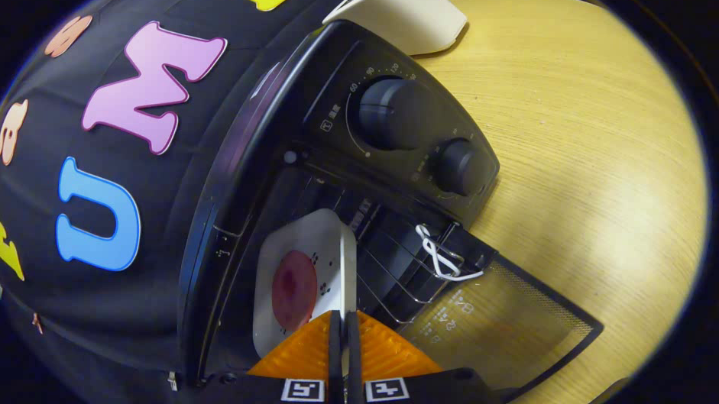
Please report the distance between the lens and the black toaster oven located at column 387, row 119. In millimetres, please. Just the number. 94
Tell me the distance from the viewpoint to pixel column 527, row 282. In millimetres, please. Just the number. 148
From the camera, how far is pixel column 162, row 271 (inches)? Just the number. 21.1
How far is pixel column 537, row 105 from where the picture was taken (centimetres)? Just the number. 18.2
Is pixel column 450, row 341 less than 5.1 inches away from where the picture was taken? No
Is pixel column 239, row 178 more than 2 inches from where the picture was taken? Yes
